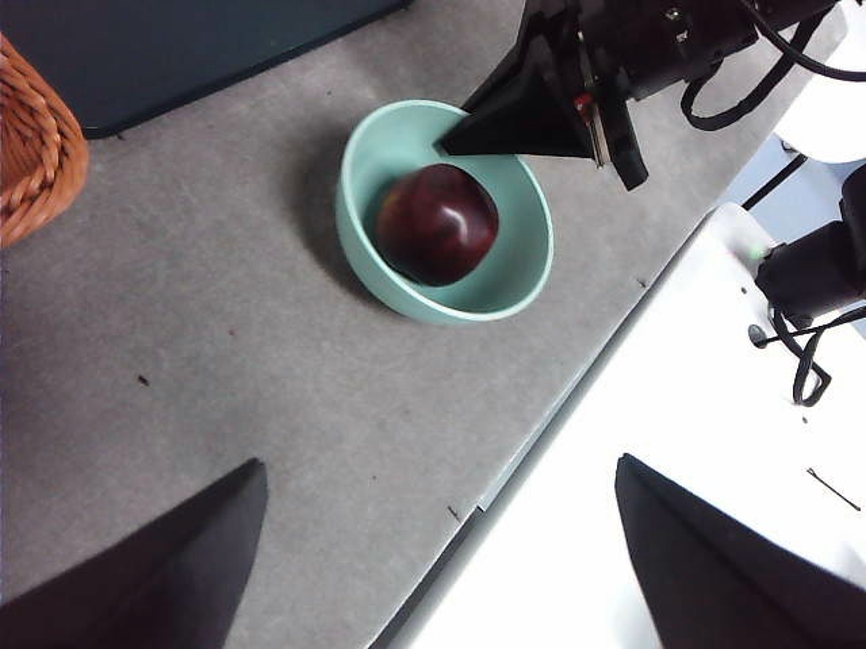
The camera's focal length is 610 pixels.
Measured from the fingertips in the gripper frame, the bowl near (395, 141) lies 2.7 cm left, 4.8 cm up and 24.4 cm forward.
The horizontal offset in the image from the tool tip to the wicker basket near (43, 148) is 14.4 cm left.
In the camera picture, the vertical way to aim at the wicker basket is up.
In the pointing direction, the distance still to close between the jaws and the wicker basket is 12.5 cm.
